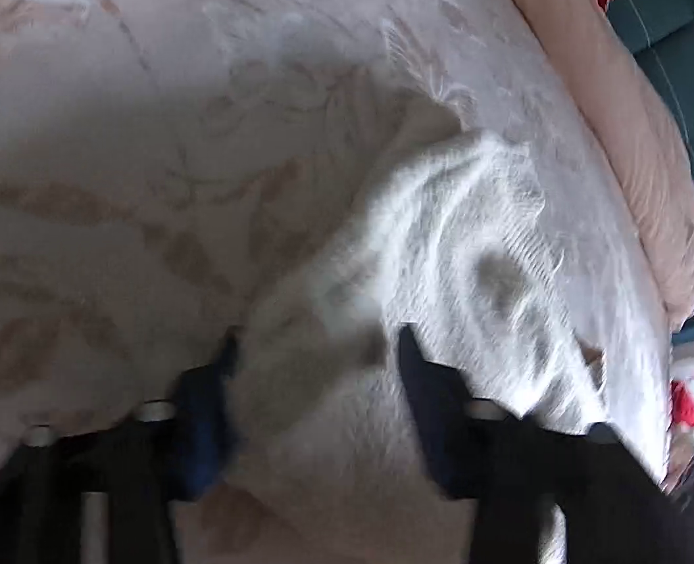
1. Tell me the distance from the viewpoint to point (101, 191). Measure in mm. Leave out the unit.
102
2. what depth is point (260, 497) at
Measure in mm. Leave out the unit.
116
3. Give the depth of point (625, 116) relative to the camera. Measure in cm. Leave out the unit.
73.7
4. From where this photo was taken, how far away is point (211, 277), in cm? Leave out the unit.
12.5
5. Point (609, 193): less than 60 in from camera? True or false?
True.
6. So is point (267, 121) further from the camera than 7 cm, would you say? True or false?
True.
